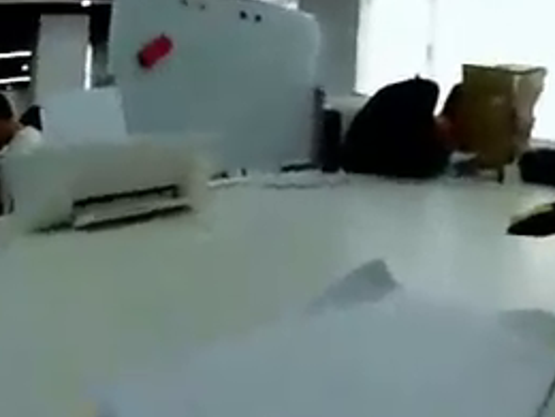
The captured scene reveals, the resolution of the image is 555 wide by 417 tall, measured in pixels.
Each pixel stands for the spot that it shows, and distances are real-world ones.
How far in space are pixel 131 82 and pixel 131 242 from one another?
27.43 inches

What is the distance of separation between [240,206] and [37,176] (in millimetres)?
414

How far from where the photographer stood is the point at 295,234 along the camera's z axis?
673mm

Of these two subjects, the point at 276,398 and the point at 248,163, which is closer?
the point at 276,398

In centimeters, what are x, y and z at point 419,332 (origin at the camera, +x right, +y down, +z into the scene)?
(11.2, 9.8, 33.5)

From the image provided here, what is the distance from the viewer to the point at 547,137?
2.212 metres

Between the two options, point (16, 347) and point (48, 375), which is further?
point (16, 347)

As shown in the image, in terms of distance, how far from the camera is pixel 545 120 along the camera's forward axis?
2.209 metres

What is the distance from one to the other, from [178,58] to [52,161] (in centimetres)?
65.7

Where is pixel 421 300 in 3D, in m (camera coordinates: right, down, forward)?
(0.135, 0.086, 0.403)

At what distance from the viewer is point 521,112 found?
159.7cm

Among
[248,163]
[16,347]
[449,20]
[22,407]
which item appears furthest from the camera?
[449,20]

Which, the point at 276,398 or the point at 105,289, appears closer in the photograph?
the point at 276,398

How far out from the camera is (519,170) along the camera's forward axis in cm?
148.9

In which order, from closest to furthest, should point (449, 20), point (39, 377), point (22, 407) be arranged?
1. point (22, 407)
2. point (39, 377)
3. point (449, 20)

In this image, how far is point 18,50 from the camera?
549.1 centimetres

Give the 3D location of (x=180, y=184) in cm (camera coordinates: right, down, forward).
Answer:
(-21.4, -5.4, 97.6)

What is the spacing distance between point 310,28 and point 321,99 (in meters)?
0.291

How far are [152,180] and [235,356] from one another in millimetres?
678

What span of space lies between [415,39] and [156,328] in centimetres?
294.9

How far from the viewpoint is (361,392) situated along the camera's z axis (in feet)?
0.840

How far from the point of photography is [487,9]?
240.5cm

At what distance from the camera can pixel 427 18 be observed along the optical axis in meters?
2.734
